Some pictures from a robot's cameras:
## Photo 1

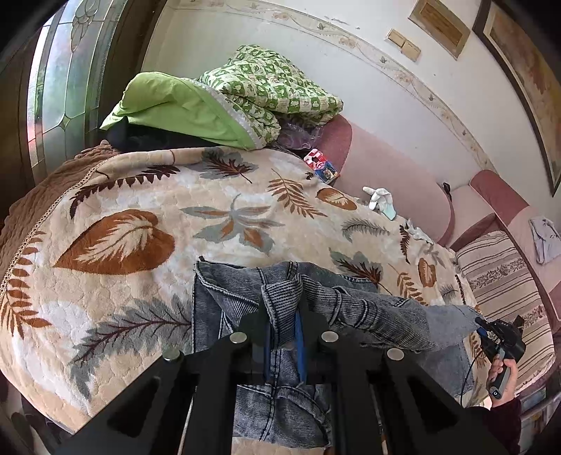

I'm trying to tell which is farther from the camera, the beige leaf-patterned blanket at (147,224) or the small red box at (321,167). The small red box.
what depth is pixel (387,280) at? 42.8 cm.
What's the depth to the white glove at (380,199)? 69.9 cm.
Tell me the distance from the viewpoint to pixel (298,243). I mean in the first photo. 38.0 cm.
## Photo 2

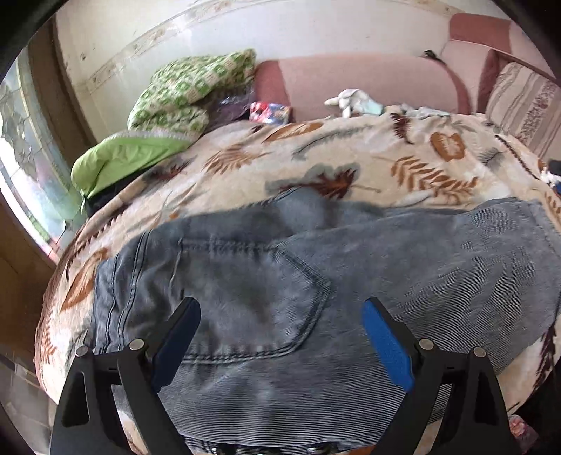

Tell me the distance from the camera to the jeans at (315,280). 16.1 cm.
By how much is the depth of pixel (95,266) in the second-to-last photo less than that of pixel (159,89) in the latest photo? 27.1 cm.
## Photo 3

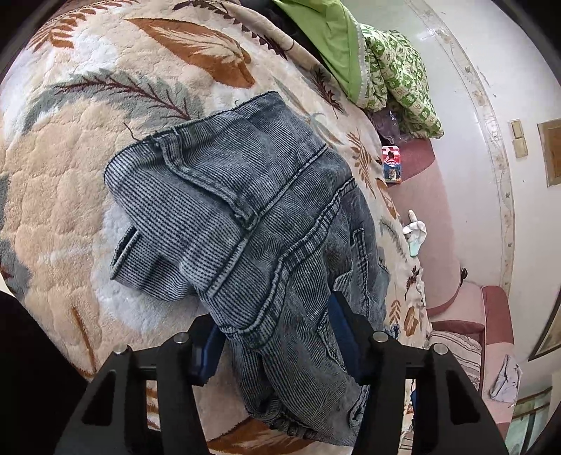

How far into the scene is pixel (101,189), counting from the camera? 8.4 cm.
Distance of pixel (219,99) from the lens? 15.5 cm.
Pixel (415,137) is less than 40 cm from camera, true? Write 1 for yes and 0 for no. 0
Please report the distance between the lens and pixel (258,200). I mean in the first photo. 41.7 cm.
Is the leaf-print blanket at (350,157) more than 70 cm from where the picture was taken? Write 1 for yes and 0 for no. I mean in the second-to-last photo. 0
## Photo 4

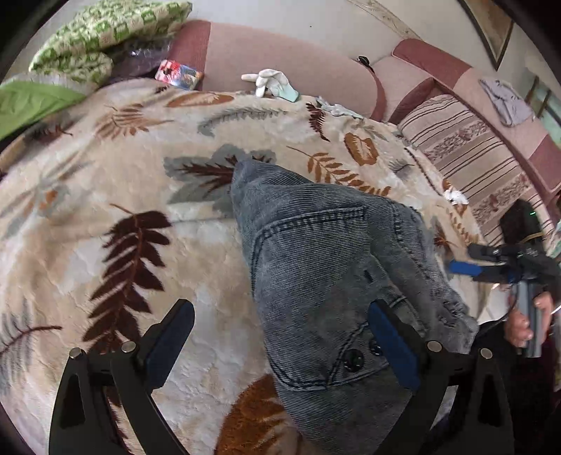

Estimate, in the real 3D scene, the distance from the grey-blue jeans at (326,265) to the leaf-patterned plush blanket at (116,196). 20.5 cm.
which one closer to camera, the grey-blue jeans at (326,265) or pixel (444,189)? The grey-blue jeans at (326,265).
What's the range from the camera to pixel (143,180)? 18.9 cm.
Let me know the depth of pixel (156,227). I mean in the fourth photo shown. 16.3 cm.
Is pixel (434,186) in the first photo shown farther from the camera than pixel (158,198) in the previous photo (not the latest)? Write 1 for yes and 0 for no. 1
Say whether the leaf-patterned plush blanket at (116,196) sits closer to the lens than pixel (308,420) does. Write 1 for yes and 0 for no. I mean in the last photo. 0
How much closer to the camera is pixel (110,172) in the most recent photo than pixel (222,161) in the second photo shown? 23.1 cm.
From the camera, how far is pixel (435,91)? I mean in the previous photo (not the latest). 54.2 cm.
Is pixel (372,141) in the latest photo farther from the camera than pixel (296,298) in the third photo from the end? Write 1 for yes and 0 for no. 1
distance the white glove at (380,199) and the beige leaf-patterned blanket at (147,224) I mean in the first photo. 71.2 cm.
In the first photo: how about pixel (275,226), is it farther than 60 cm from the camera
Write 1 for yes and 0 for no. 0
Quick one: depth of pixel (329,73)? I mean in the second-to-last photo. 35.5 cm.
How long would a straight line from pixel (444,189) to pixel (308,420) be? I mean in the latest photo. 67.5 cm.
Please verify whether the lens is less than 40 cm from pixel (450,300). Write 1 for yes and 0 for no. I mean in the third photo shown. 0
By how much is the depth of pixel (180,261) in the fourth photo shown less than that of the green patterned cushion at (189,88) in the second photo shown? 30.4 cm.
